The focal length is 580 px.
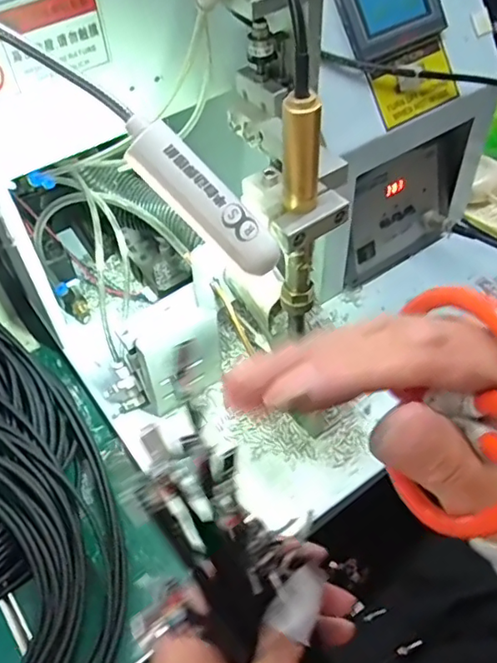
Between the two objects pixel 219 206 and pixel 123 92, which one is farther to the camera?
pixel 123 92

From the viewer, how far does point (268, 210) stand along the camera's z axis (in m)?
0.293

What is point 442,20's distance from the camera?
443mm

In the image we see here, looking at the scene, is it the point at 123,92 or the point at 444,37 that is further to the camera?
the point at 444,37

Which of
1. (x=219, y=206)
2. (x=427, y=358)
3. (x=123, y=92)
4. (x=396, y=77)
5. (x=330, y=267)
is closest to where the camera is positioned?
(x=427, y=358)

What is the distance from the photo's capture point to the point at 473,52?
46.4 centimetres

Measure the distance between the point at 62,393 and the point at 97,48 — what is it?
249 millimetres

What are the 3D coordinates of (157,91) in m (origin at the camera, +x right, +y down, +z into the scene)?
(-0.063, -0.165, 0.401)

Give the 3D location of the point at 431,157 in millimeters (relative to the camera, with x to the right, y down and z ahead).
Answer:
(165, -157, 526)

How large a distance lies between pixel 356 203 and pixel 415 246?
11.6cm

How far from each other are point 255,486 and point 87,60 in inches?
11.48

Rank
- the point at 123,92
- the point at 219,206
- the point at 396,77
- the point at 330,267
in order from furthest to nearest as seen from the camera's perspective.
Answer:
1. the point at 330,267
2. the point at 396,77
3. the point at 123,92
4. the point at 219,206

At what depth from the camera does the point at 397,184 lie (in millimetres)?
513

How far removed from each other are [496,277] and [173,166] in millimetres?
379

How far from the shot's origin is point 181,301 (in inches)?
15.90

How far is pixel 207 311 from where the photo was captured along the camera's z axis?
41.0cm

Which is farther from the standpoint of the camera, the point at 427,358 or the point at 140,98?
the point at 140,98

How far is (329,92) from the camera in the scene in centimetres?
41.7

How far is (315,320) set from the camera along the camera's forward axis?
0.516 metres

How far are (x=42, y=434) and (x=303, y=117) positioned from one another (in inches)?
11.73

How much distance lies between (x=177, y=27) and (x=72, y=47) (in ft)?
0.247

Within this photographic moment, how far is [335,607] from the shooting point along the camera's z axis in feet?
0.830

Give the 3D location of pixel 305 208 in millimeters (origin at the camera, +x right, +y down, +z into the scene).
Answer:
(28, -61, 289)
